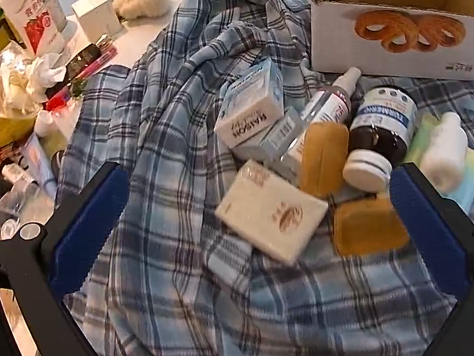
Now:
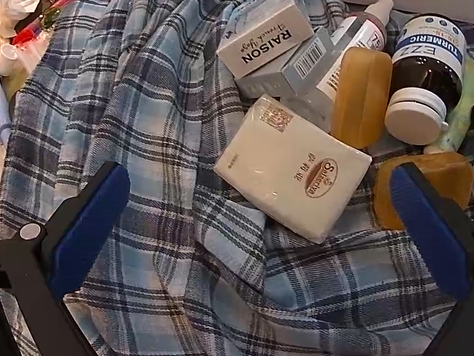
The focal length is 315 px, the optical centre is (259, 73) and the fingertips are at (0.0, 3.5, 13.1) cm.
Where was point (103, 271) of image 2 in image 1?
[135, 285]
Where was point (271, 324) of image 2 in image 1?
[255, 322]
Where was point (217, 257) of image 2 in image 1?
[217, 275]
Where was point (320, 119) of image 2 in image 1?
[292, 175]
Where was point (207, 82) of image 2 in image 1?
[209, 147]
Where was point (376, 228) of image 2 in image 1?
[336, 254]
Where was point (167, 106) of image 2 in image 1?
[180, 167]
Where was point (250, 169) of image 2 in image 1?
[240, 213]
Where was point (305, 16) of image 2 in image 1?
[278, 100]
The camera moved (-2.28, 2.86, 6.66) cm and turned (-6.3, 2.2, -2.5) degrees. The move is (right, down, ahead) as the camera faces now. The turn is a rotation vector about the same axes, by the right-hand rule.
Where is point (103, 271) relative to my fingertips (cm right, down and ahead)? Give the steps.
Same point in image 1: (135, 285)
Lens distortion: too large to triangulate
Depth: about 12.7 cm
Right of the camera: about -8.3 cm
Down from the camera: about 10.4 cm
Offset = (right, down, depth) - fingertips = (-8.3, 10.4, 12.7) - (0.0, 3.5, 13.1) = (-8.3, 6.9, -0.4) cm
Between the fingers? no
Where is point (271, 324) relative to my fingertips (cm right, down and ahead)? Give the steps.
Same point in image 1: (255, 322)
Lens distortion: too large to triangulate
Depth: about 11.7 cm
Right of the camera: about 0.6 cm
Down from the camera: about 12.2 cm
Offset = (right, down, depth) - fingertips = (0.6, 12.2, 11.7) - (0.0, 3.5, 13.1) = (0.6, 8.7, -1.4) cm
Between the fingers? no
